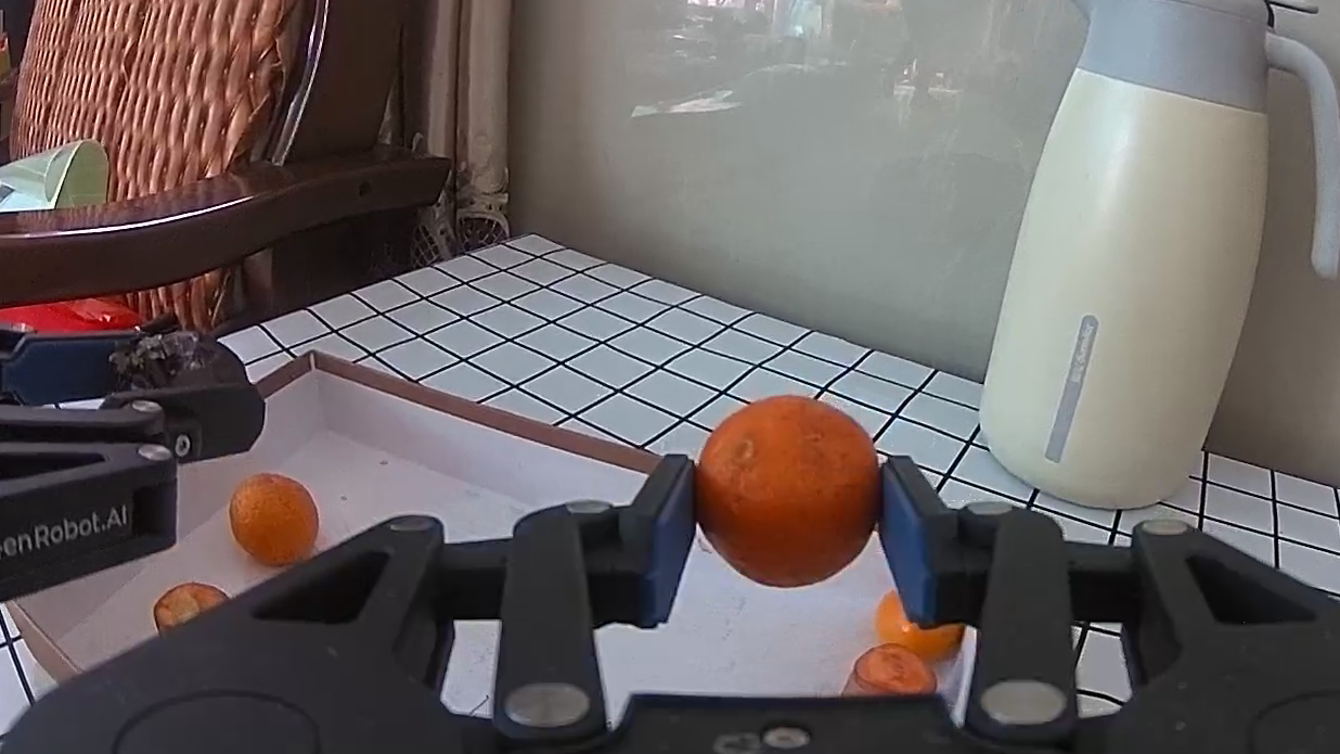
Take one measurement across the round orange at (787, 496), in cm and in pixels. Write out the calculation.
Real size ≈ 3.5 cm
Opposite edges: (787, 396), (787, 586)
Apparent size = 586 − 396 = 190 px
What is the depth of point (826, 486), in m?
0.14
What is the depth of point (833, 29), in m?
0.57
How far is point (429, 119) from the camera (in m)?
0.69
